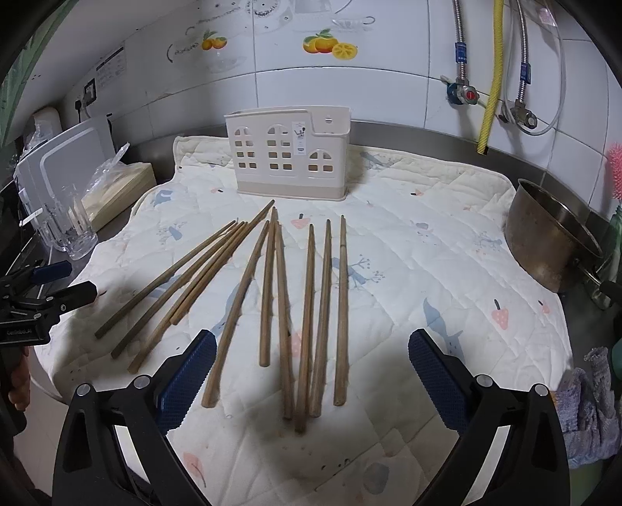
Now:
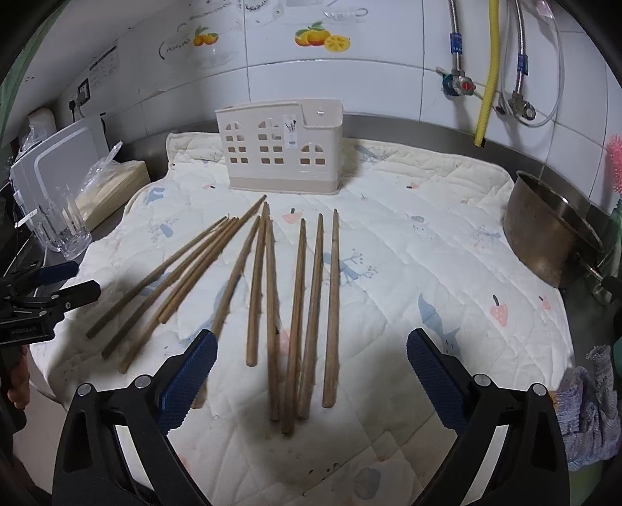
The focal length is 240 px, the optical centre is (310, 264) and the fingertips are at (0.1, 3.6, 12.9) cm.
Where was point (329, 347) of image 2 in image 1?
[339, 349]
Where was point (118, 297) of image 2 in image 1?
[127, 298]
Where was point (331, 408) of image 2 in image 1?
[342, 406]
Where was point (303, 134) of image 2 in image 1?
[311, 141]
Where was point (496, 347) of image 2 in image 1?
[497, 349]
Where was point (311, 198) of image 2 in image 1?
[319, 204]
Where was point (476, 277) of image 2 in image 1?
[478, 282]
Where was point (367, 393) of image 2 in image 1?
[376, 392]
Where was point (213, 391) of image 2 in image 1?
[226, 391]
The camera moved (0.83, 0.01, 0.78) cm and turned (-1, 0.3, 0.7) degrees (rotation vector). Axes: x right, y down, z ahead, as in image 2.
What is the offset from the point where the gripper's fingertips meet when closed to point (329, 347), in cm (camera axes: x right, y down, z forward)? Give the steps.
Match in image 1: (339, 349)
Lens distortion: small
Corrected for the turn = (339, 349) rotated by (1, -0.3, -0.7) degrees = (339, 344)
Parallax in x = 339 - 329 = 10 px
Pixels from centre = 339 - 310 = 29 px
Depth = (focal length * move right - pixels from centre * move ahead) / parallax = (240 * 0.83 - 29 * 0.78) / 10 = (199.2 - 22.62) / 10 = 176.58 / 10 = 17.7 cm
Right of the camera: about 1.5 cm
Down from the camera: about 6.4 cm
Offset = (right, down, depth) - fingertips = (1.5, 6.4, 17.7) - (0.1, 3.6, 12.9) = (1.4, 2.8, 4.8) cm
Is that point where the fingertips would close? no
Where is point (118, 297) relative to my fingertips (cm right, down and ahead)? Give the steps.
Match in image 1: (127, 298)
Lens distortion: too large to triangulate
Depth: about 21.2 cm
Right of the camera: about -22.4 cm
Down from the camera: about 3.8 cm
Offset = (right, down, depth) - fingertips = (-22.4, 3.8, 21.2) - (0.1, 3.6, 12.9) = (-22.5, 0.2, 8.3) cm
Is that point where the fingertips would close? no
